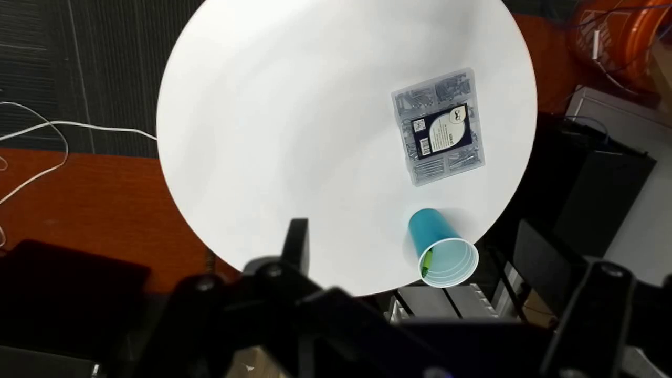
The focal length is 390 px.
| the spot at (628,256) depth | 115.3cm |
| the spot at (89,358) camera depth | 119.1cm |
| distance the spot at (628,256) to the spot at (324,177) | 105.4cm |
